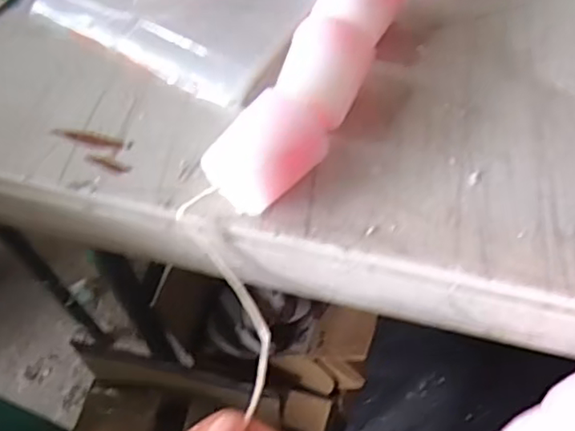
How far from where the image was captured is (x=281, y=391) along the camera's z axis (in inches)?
24.94

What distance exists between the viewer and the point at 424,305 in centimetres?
27.2

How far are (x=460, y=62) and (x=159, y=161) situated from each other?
16.0cm

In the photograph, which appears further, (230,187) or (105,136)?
(105,136)

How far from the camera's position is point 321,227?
0.265 meters

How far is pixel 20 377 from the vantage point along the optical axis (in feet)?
3.204

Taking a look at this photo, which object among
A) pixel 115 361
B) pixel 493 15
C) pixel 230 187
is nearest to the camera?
pixel 230 187

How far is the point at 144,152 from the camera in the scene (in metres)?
0.285

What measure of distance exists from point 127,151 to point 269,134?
0.076m

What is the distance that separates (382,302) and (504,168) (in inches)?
3.23

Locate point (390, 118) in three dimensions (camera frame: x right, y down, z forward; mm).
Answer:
(49, -46, 292)

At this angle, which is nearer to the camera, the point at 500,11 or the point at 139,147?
the point at 139,147

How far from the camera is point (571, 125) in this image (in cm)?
29.0

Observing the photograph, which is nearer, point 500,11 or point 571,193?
point 571,193

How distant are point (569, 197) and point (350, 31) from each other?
12.2cm

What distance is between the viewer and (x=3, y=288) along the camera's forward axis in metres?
1.019

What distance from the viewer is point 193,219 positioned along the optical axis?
0.888ft

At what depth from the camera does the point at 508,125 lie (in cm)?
29.3

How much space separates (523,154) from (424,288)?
3.14 inches

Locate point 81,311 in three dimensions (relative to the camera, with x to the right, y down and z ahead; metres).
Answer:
(-0.295, 0.137, 0.876)

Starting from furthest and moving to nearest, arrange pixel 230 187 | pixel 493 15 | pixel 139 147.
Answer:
pixel 493 15
pixel 139 147
pixel 230 187

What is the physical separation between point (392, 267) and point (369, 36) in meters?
0.110

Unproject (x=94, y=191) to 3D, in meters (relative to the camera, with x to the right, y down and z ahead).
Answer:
(-0.088, -0.011, 0.279)
